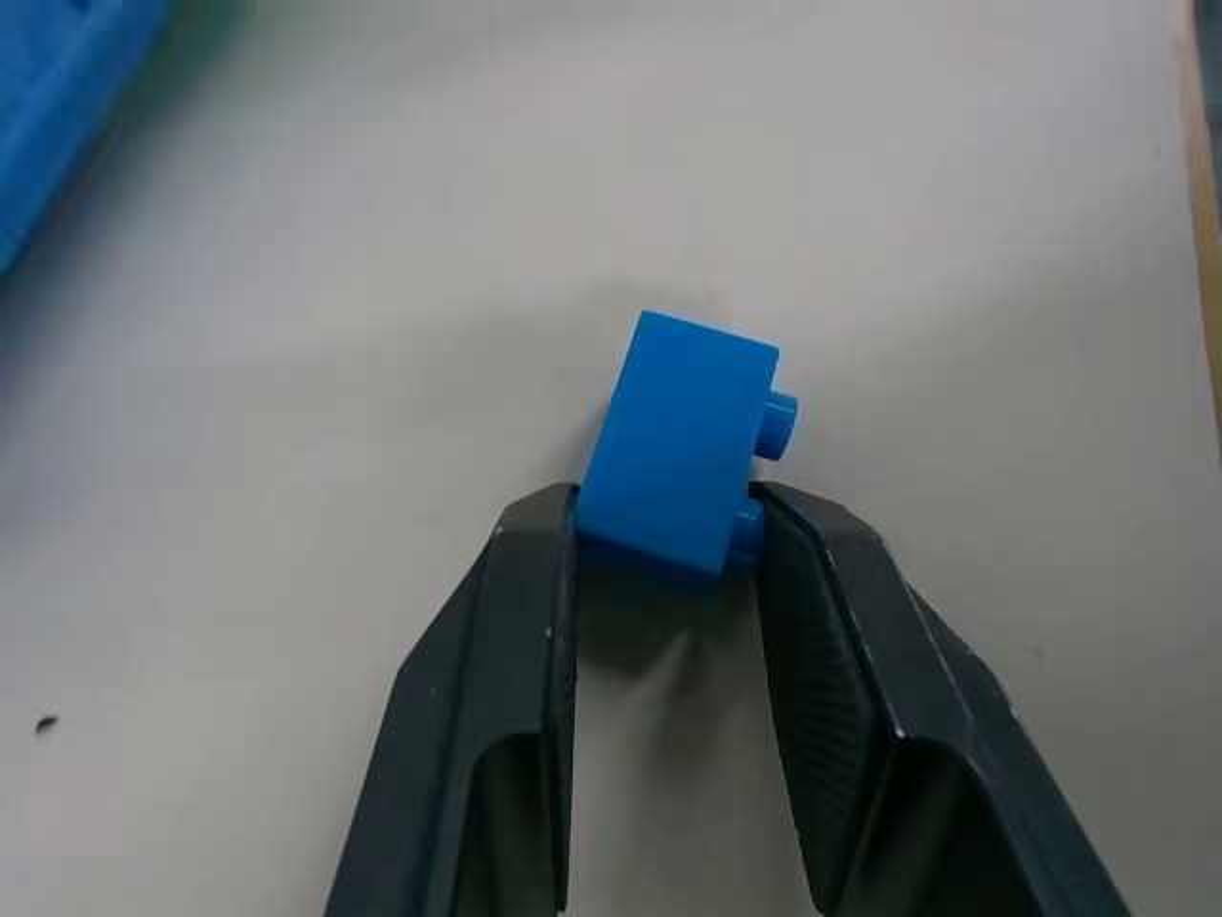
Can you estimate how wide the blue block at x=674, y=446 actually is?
18 mm
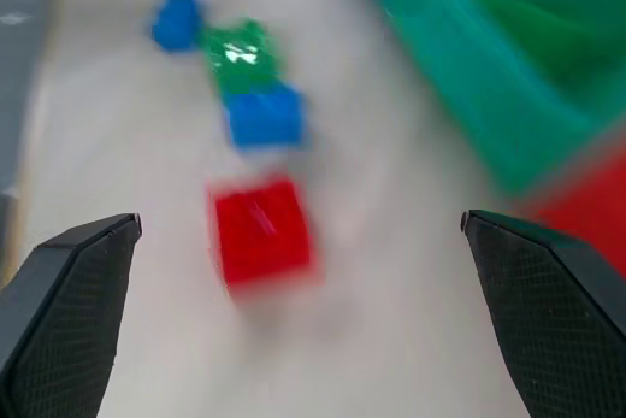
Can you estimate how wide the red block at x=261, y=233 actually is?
30 mm
